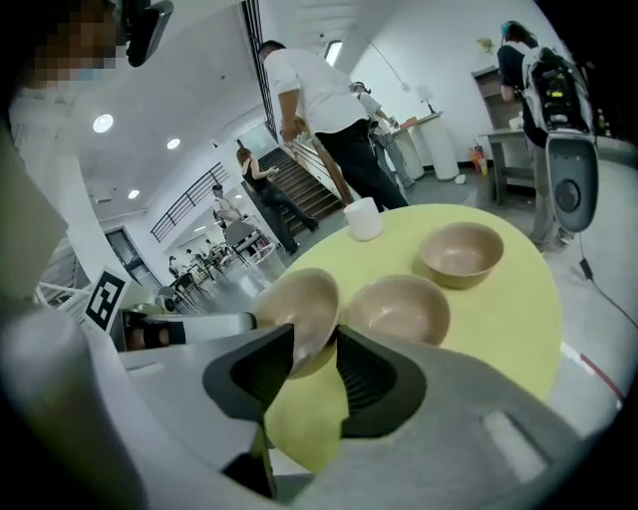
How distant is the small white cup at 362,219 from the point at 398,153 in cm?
197.8cm.
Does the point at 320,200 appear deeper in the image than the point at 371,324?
Yes.
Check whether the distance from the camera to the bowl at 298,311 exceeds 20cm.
No.
